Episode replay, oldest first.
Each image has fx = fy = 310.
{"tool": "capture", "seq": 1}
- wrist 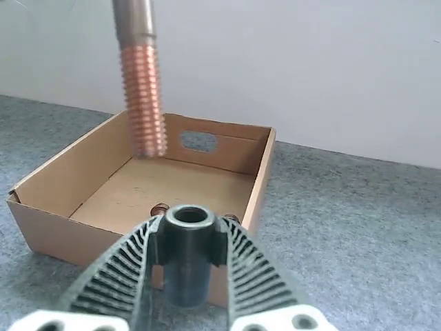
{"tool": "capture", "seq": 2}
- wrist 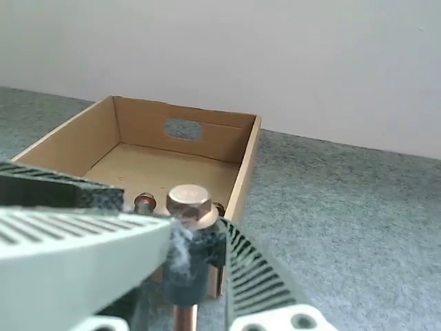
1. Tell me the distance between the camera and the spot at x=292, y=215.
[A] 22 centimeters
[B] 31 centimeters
B
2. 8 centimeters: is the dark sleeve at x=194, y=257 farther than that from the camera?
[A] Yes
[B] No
A
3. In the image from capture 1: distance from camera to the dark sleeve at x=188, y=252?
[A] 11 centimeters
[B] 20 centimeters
A
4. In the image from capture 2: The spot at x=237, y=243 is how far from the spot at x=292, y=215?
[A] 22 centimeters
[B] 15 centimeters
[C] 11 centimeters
A
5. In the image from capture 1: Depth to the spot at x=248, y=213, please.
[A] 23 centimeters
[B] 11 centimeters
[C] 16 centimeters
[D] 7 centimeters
A
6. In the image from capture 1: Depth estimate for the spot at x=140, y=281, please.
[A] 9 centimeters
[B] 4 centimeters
A
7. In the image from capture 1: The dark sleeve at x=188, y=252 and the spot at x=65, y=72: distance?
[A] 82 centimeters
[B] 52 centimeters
B
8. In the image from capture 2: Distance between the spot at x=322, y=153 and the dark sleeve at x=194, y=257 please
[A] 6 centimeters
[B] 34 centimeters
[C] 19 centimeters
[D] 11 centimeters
B
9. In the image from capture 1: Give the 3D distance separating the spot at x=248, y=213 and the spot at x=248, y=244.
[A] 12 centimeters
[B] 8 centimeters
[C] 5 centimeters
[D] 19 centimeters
A
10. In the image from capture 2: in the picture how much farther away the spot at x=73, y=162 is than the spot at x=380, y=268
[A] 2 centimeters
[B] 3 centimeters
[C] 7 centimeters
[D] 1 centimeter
C
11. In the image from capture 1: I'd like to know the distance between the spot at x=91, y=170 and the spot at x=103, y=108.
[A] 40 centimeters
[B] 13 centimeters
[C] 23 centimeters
C
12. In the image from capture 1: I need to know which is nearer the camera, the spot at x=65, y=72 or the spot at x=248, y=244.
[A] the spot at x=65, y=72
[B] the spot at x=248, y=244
B
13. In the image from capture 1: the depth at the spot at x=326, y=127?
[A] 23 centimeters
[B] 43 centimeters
B
